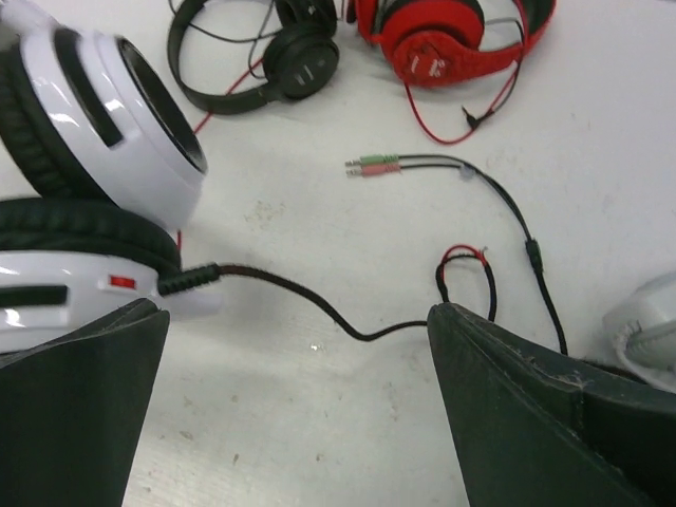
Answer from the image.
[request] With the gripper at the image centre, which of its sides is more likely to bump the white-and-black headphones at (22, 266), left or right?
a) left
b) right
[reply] a
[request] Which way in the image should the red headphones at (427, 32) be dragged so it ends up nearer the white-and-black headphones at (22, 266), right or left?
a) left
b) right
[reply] a
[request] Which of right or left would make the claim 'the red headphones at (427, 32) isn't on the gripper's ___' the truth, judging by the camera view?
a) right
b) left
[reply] b
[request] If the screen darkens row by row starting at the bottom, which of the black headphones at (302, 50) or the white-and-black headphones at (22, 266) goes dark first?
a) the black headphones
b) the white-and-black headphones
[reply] b
